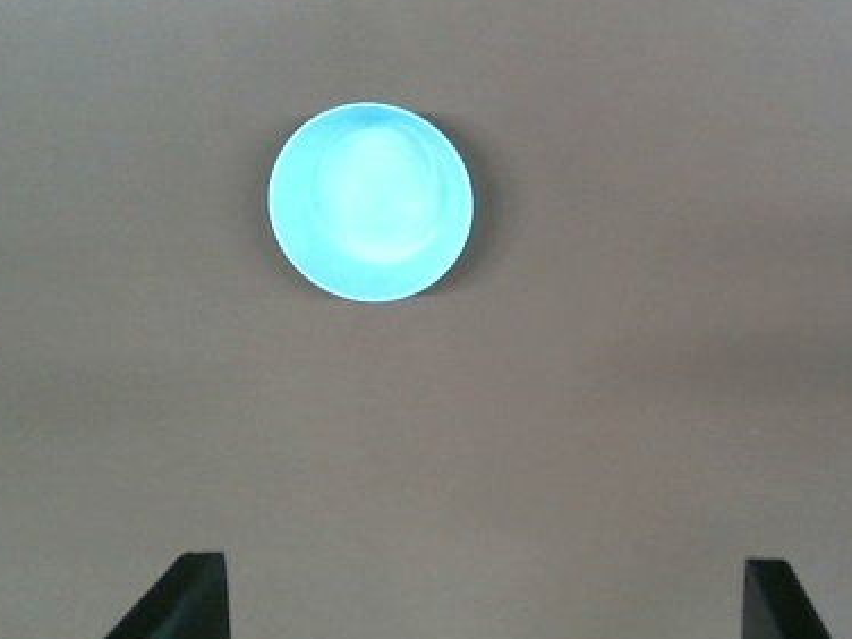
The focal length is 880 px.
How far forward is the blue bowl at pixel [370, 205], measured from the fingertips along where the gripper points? 0.404 meters.
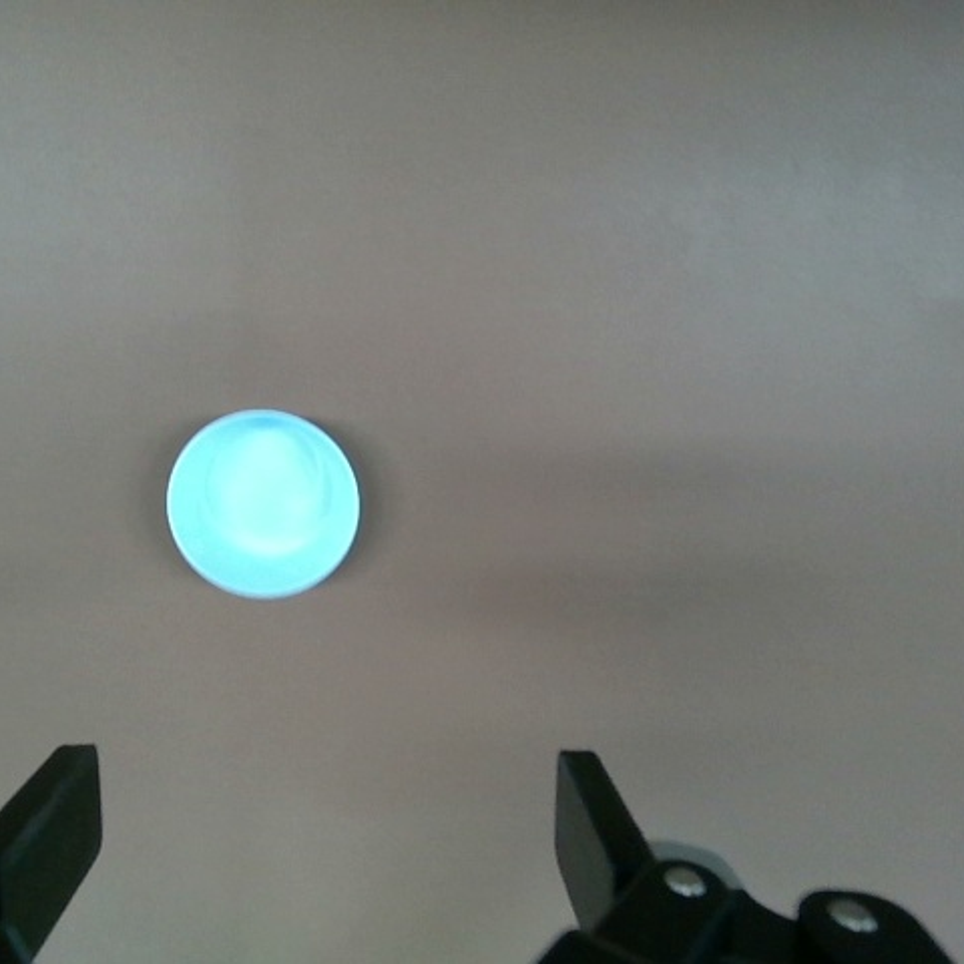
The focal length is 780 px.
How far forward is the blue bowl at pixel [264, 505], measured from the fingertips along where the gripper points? 0.366 meters.
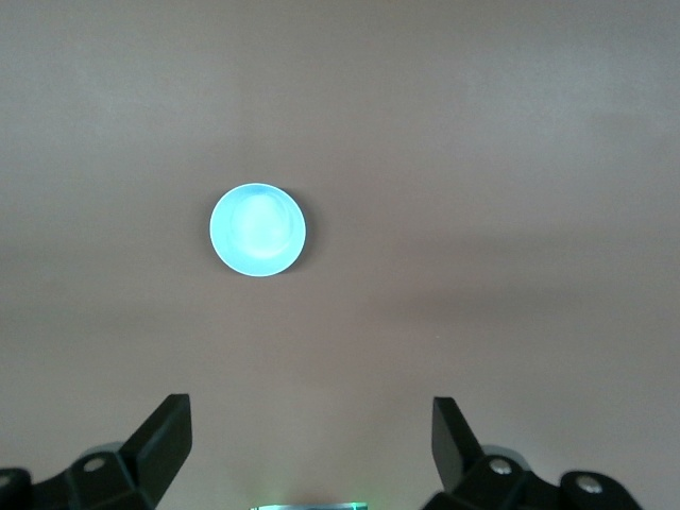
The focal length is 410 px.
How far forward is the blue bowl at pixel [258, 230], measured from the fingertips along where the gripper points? 0.404 meters.
